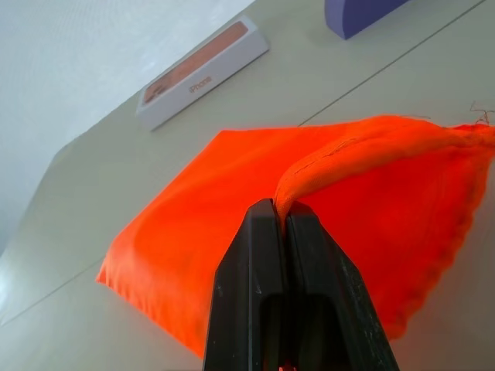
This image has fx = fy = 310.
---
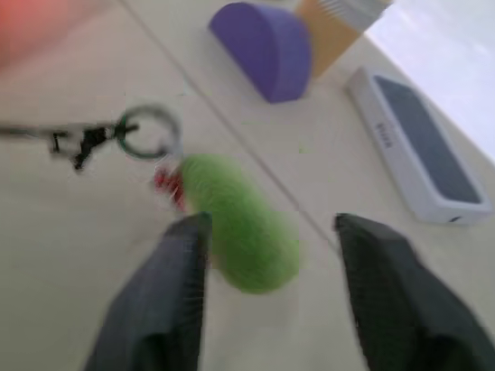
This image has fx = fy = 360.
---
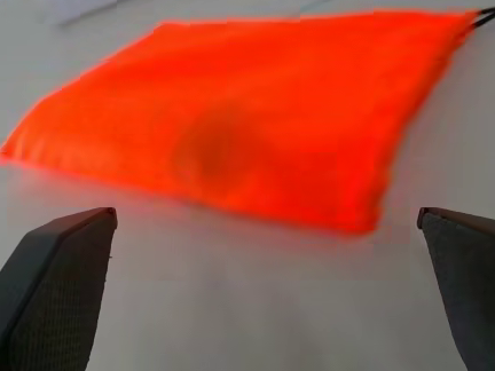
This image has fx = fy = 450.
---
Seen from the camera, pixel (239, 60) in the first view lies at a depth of 347mm.
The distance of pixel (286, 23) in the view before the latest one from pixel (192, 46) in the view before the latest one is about 83mm.
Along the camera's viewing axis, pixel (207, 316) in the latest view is 126mm out.
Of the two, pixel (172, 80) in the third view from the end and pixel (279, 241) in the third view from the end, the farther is pixel (172, 80) in the third view from the end.
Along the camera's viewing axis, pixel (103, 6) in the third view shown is 411mm out.
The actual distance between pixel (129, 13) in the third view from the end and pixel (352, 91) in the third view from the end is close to 528mm.
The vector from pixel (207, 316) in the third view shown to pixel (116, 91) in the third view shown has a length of 152mm.
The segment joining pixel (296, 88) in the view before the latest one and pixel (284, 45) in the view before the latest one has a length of 39mm.
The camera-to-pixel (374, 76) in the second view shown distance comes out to 394mm.
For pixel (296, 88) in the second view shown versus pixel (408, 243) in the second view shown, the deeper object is pixel (296, 88) in the second view shown.
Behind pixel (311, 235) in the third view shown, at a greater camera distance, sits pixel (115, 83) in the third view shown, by 100mm.
